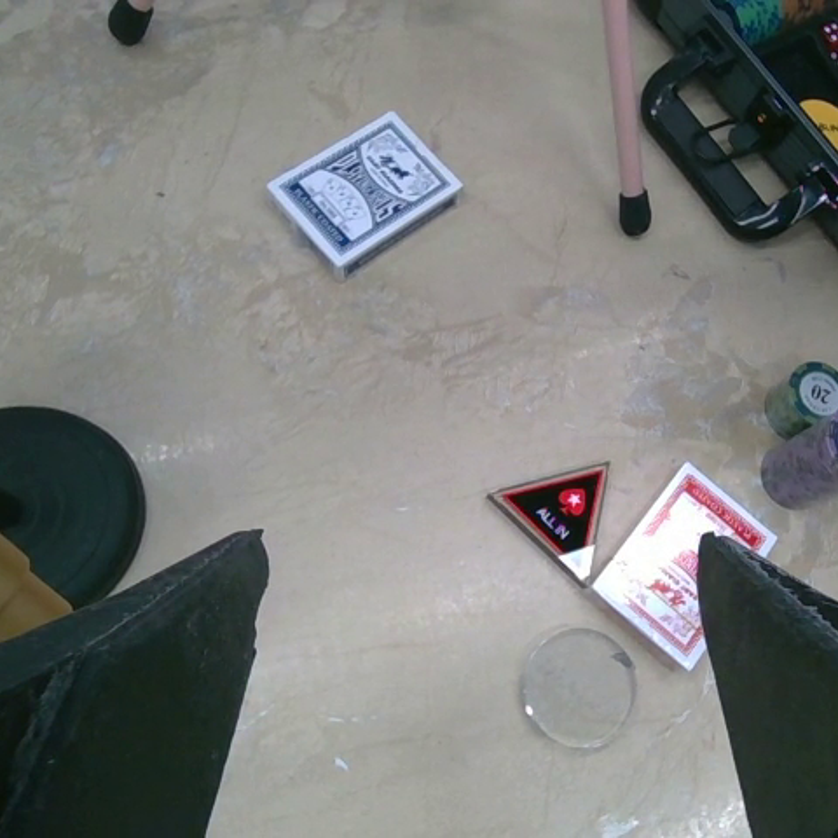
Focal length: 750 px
[request] Are my fingertips within 0.1 m of the triangular red-black button located at (554, 505)? Return a boolean.
[reply] false
